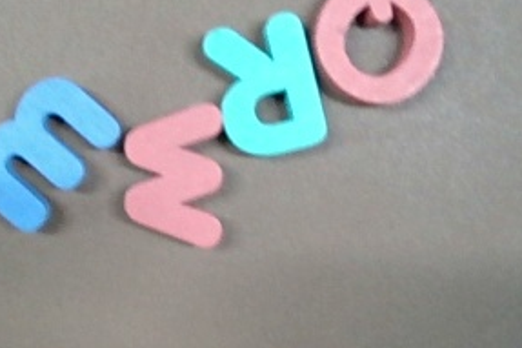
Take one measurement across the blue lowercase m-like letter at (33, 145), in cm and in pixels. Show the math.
Physical size ≈ 2.3 cm
Opposite edges: (8, 123), (79, 185)
Apparent size = √((79 − 8)² + (185 − 123)²) = 94 px
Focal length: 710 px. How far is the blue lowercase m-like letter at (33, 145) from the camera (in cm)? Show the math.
Depth = focal length × physical size ÷ apparent size = 710 × 2.3 ÷ 94 = 17.4 cm
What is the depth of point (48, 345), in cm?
18.2
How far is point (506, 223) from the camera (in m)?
0.190
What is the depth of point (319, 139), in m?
0.178
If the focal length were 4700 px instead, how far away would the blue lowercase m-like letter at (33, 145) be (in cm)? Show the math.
Depth = focal length × physical size ÷ apparent size = 4700 × 2.3 ÷ 94 = 115.0 cm
